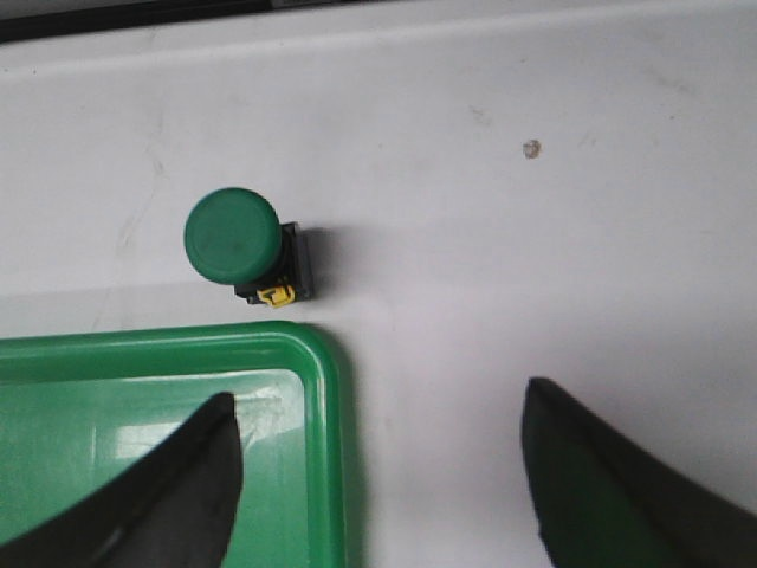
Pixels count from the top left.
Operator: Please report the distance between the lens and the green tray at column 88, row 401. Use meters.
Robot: 0.301
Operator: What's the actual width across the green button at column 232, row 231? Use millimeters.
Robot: 38
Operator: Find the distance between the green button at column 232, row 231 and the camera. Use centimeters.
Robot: 23.1
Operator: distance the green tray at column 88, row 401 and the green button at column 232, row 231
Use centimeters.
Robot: 14.2
